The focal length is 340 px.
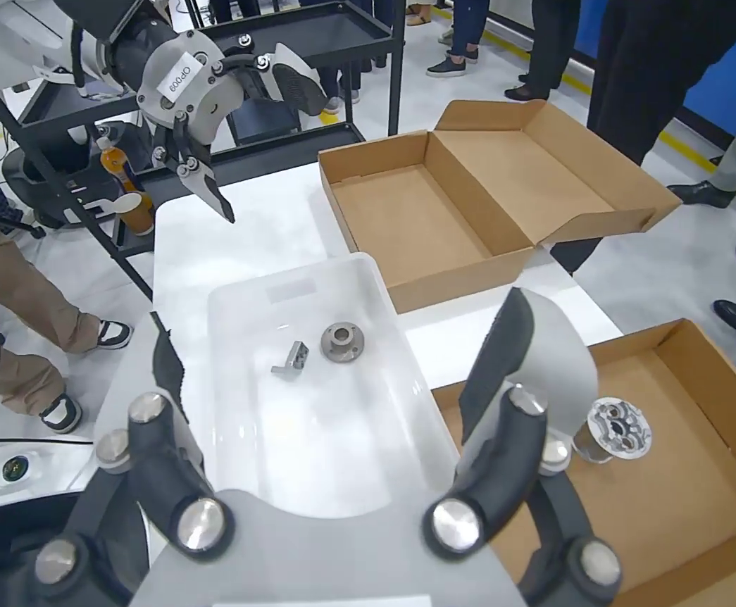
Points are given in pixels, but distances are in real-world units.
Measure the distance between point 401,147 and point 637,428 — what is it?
0.523m

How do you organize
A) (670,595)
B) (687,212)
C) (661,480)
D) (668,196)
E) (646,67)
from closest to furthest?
(670,595) < (661,480) < (668,196) < (646,67) < (687,212)

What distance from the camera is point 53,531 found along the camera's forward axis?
0.583 m

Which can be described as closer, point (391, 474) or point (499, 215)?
point (391, 474)

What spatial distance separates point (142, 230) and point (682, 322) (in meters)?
1.054

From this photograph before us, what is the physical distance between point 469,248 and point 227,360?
1.227ft

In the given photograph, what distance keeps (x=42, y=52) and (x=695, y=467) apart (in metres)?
0.741

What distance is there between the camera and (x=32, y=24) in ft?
0.688

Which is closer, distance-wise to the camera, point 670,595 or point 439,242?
point 670,595

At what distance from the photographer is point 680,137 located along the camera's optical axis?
1774 millimetres

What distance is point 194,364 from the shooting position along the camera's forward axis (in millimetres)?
423

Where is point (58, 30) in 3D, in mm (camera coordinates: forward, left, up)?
(217, 248, 217)

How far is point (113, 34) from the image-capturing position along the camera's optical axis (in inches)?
5.89

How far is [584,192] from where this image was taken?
1.818 feet

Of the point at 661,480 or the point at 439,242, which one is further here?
the point at 439,242

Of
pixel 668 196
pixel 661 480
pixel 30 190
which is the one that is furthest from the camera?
pixel 30 190

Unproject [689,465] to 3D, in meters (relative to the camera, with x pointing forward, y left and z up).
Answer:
(0.364, -0.340, -0.172)

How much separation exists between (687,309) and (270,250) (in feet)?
4.893

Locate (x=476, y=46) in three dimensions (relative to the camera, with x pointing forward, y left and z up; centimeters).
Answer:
(212.7, -73.3, 171.4)

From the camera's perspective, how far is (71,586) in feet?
0.181

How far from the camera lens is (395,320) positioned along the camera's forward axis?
1.169 feet

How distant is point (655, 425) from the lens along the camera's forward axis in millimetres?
386

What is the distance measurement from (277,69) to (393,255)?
0.320 meters
